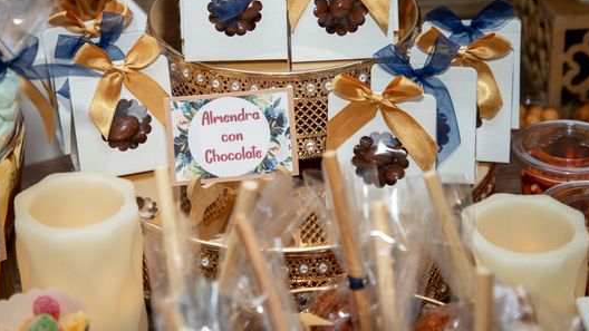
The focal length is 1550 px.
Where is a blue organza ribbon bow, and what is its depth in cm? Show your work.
Position in the image: (430, 87)
Edges: (393, 45), (457, 146)
Size in the image = √((457 - 393)² + (146 - 45)²) = 120 px
Actual size ≈ 8.4 cm
Distance = focal length · actual size / size in the image = 1550 · 8.4 / 120 = 108.5 cm
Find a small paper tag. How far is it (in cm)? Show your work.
Position in the image: (231, 135)
Edges: (167, 142), (293, 128)
Size in the image = √((293 - 167)² + (142 - 128)²) = 127 px
Actual size ≈ 8.9 cm
Distance = focal length · actual size / size in the image = 1550 · 8.9 / 127 = 108.6 cm
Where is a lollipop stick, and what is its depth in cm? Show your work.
Position in the image: (451, 235)
Edges: (430, 171), (473, 300)
Size in the image = √((473 - 430)² + (300 - 171)²) = 136 px
Actual size ≈ 8.1 cm
Distance = focal length · actual size / size in the image = 1550 · 8.1 / 136 = 92.3 cm
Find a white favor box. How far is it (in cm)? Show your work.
Position in the image: (509, 94)
Edges: (498, 161), (503, 23)
Size in the image = √((503 - 498)² + (161 - 23)²) = 138 px
Actual size ≈ 10.0 cm
Distance = focal length · actual size / size in the image = 1550 · 10.0 / 138 = 112.3 cm
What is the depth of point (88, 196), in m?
1.030
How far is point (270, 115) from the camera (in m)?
1.086
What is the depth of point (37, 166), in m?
1.254
